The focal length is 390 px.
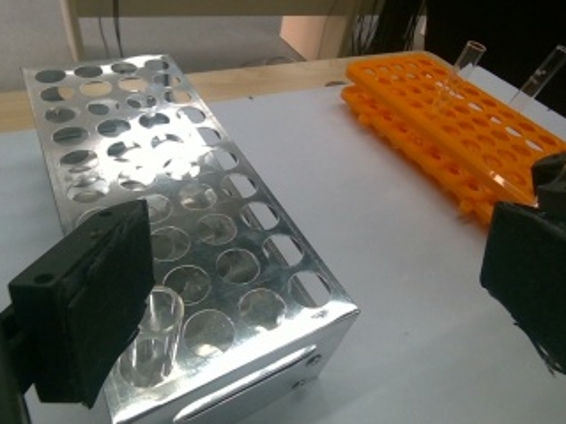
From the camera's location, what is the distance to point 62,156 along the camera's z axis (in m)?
0.199

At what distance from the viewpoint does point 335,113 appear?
419 millimetres

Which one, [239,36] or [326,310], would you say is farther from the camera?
[239,36]

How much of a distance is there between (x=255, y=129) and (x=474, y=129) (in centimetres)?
20.2

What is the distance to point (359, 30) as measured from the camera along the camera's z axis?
1738 millimetres

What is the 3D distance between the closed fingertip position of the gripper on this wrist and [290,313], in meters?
0.056

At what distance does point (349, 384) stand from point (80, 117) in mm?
219

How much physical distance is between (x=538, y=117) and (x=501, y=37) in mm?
833

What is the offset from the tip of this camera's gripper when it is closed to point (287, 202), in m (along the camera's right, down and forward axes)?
(-0.004, -0.015, 0.197)

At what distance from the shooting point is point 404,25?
1.411 m

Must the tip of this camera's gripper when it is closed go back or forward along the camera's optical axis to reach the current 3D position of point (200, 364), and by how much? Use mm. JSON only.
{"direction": "forward", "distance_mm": 23}

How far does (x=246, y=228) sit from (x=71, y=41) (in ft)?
5.236

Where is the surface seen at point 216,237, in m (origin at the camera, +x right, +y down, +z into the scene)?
(-0.031, 0.012, 0.178)

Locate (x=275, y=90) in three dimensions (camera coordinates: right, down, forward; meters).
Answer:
(-0.010, -0.149, 0.472)

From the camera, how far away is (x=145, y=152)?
0.693 ft

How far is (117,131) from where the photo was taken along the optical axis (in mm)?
220

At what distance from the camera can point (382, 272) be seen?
0.906 feet

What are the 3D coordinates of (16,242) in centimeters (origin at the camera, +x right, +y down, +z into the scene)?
(-17.0, 2.0, 24.1)

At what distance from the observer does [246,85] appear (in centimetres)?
47.1

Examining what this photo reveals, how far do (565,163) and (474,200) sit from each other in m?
0.136

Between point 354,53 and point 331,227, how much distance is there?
171.5 cm

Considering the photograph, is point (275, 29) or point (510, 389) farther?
point (275, 29)

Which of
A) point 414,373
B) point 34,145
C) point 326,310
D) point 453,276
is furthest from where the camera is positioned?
point 34,145

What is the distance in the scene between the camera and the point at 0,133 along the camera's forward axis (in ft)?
1.115

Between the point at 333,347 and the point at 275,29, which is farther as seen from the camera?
the point at 275,29

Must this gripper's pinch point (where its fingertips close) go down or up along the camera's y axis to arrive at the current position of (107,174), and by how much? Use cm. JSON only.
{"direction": "up", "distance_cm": 2.7}

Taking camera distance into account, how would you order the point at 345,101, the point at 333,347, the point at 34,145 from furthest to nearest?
the point at 345,101 > the point at 34,145 > the point at 333,347
